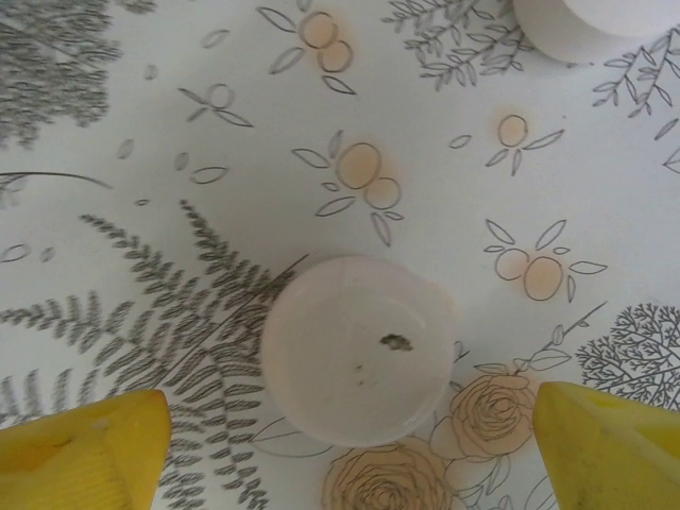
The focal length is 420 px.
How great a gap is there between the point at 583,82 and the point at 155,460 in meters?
0.142

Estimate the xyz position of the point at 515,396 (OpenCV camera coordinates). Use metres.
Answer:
(0.051, 0.042, 0.122)

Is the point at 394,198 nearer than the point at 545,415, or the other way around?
the point at 545,415

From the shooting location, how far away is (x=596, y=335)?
0.120m

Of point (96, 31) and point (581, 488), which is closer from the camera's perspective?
point (581, 488)

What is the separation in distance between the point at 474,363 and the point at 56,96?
0.139 meters

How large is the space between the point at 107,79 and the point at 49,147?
0.025m

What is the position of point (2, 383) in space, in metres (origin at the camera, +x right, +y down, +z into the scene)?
(-0.100, 0.037, 0.120)

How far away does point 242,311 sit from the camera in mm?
118

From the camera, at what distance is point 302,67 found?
0.363 feet

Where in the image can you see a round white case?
(356, 351)

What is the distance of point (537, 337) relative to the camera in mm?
120

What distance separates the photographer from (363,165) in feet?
0.374

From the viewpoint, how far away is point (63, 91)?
0.364ft

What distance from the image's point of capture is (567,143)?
11.4cm

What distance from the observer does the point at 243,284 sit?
11.7cm

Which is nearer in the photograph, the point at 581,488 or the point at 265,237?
the point at 581,488

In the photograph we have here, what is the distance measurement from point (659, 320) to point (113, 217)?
0.523ft
